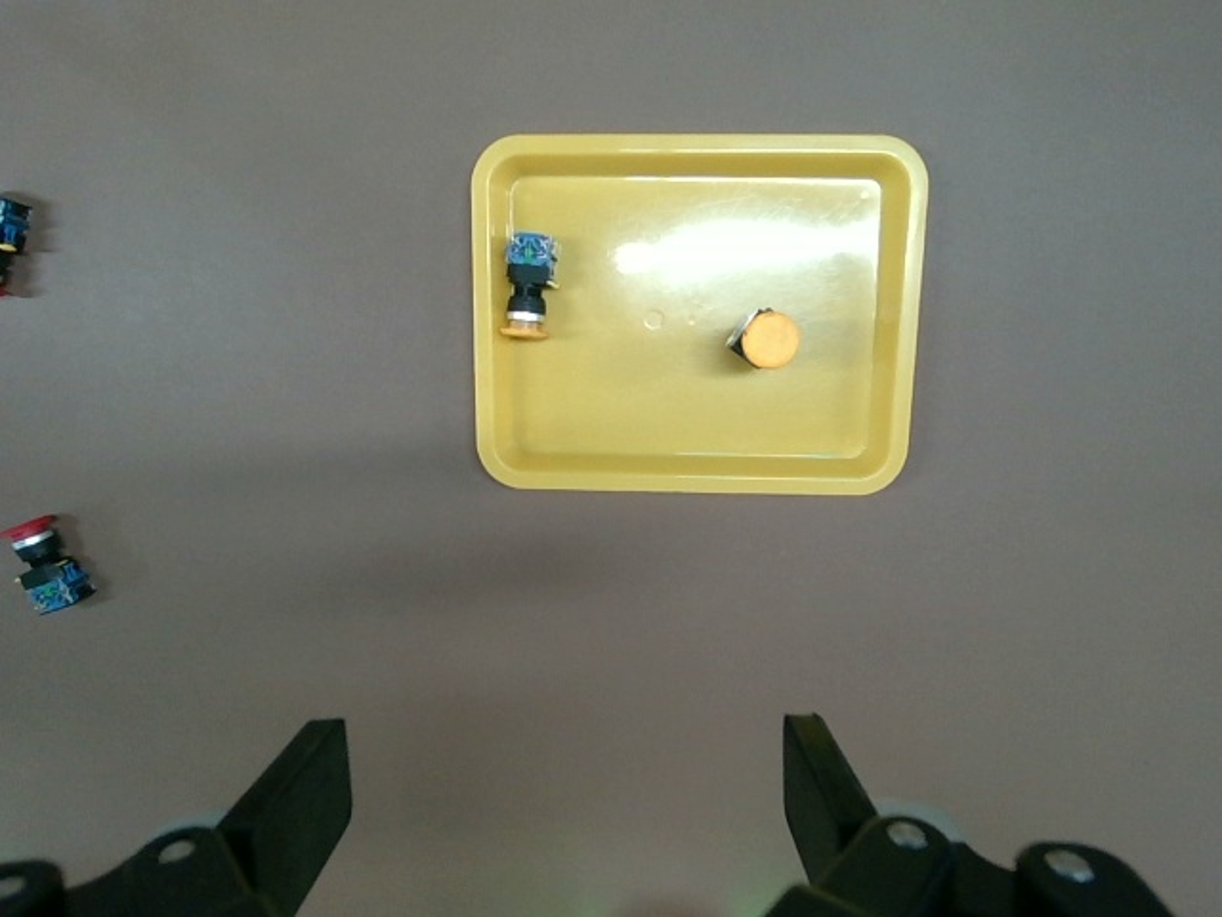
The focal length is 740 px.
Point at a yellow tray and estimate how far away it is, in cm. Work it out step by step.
Position in the image: (684, 234)
Edge pixels: (474, 315), (917, 315)
Apparent span = 917 - 474 = 443 px
Real span ≈ 33.1 cm
Distance from the camera = focal length · real span / apparent span = 740 · 33.1 / 443 = 55.3 cm
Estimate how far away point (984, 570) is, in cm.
60.1
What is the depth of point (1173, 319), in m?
0.56
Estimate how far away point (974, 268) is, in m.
0.56
